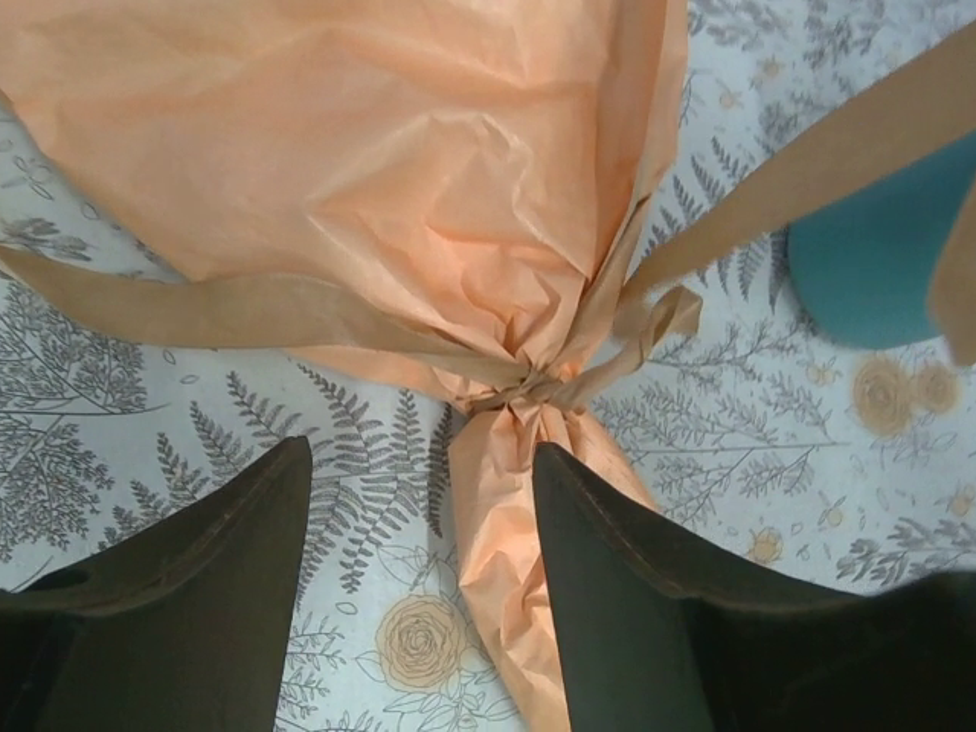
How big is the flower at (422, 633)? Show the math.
True size ≈ 3.9 cm
Edges: (422, 595), (422, 690)
Size in the image = 690 - 595 = 95 px
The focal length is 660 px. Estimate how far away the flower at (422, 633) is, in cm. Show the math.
Depth = focal length * true size / size in the image = 660 * 3.9 / 95 = 27.1 cm
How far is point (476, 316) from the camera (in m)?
0.255
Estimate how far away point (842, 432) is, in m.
0.354
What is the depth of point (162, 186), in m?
0.235
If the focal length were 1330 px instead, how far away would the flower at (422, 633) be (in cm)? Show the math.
Depth = focal length * true size / size in the image = 1330 * 3.9 / 95 = 54.6 cm
